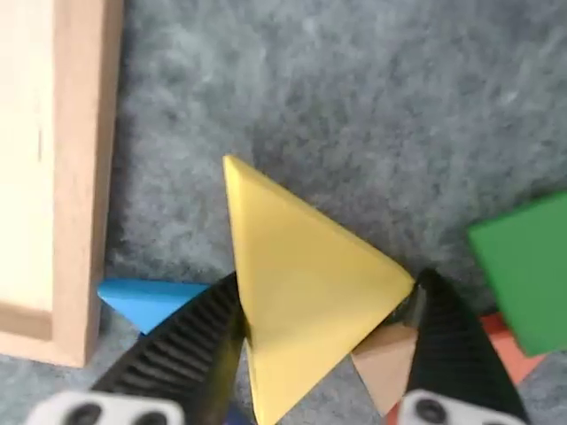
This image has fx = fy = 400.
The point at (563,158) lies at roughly 4 in from the camera.
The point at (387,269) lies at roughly 4 in from the camera.
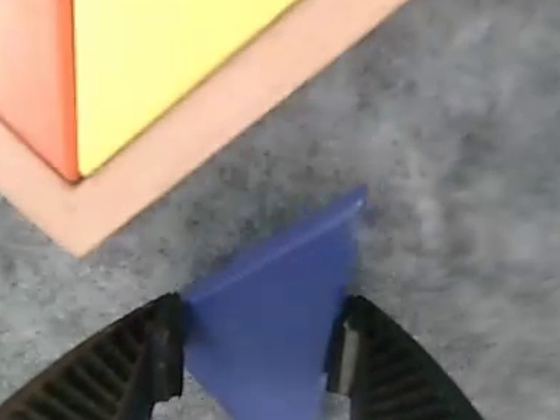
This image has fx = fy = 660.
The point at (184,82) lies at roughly 4 in from the camera.
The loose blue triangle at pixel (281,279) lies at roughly 4 in from the camera.
